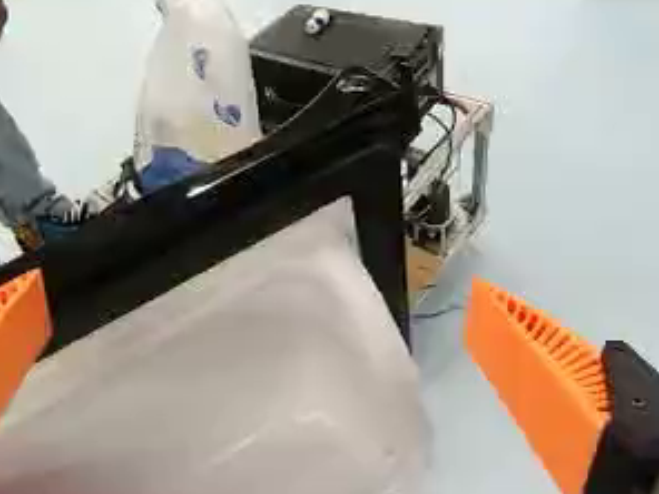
The surface at 517,194 has a depth from the camera of 4.2 ft.
Of the surface at 103,58 and the surface at 655,205, the one sitting further away is the surface at 103,58.
Relative to the camera, the surface at 633,185 sits at a depth of 4.1 ft.
The camera is separated from the surface at 455,406 by 3.1 ft.
The picture puts the surface at 504,216 at a depth of 4.0 ft.
Relative to the camera, the surface at 595,243 sits at a depth of 3.8 ft.
